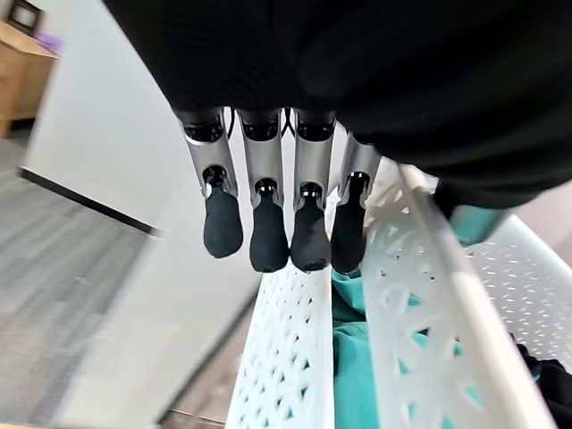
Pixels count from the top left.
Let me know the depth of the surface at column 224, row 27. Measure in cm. 5.1 cm, roughly.
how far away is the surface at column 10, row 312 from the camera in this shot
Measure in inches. It's 30.5 in away.
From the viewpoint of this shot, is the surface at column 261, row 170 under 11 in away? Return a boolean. true
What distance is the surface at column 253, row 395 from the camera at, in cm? That's 15.2 cm.
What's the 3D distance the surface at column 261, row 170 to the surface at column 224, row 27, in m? That's roughly 0.067 m.
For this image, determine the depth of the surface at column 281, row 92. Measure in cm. Somewhere near 6.6 cm.
